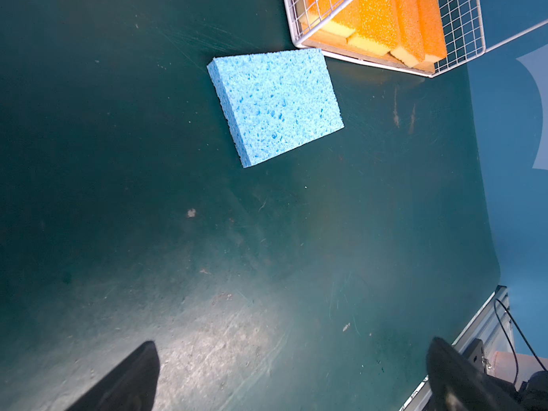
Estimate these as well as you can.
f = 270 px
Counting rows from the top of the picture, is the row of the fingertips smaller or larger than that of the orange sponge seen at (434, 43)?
larger
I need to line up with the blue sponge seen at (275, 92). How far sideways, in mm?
left 12 millimetres
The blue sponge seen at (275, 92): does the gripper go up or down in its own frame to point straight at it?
up
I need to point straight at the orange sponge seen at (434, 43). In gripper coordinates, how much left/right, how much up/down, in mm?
right 202 millimetres, up 98 millimetres
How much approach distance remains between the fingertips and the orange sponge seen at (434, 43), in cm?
35.8 centimetres
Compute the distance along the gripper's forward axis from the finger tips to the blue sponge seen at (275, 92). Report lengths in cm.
16.5 centimetres
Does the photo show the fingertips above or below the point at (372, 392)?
above
